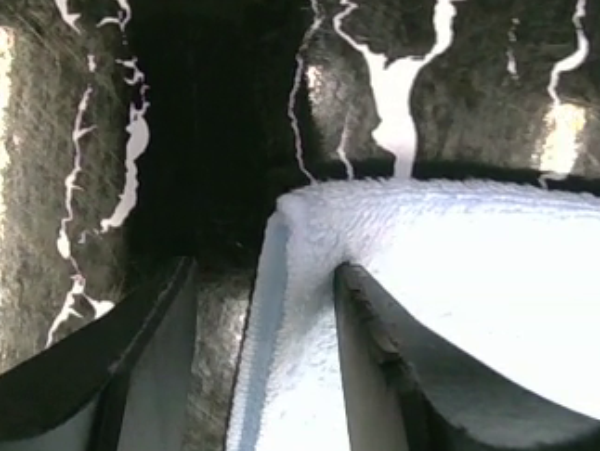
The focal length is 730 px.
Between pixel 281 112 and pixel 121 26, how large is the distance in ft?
0.114

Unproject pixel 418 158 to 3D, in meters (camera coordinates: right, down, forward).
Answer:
(0.025, -0.014, 0.152)

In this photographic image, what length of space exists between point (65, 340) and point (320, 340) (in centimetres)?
7.2

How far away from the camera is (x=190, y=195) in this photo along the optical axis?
0.147 metres

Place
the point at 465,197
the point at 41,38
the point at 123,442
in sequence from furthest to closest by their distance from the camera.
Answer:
the point at 465,197
the point at 41,38
the point at 123,442

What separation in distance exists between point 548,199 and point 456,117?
0.093 feet

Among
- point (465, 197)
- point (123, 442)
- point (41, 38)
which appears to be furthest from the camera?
point (465, 197)

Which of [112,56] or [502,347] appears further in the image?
[502,347]

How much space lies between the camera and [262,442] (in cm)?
16.5

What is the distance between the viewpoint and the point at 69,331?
6.04 inches

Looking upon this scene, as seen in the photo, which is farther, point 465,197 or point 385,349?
point 465,197

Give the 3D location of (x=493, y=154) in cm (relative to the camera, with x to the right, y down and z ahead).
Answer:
(4.1, -1.5, 15.4)

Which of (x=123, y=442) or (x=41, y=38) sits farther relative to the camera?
(x=41, y=38)

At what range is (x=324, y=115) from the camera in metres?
0.145

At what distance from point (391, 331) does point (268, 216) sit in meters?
0.054

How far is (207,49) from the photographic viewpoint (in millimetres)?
136

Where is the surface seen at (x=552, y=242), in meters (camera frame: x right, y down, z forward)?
(0.054, 0.003, 0.158)

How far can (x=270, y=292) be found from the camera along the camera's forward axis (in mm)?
153

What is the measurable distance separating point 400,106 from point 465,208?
26 millimetres

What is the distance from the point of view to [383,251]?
0.153 metres

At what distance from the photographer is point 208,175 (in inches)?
5.73

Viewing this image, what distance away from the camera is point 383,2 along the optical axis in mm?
138

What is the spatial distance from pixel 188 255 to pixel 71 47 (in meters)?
0.048
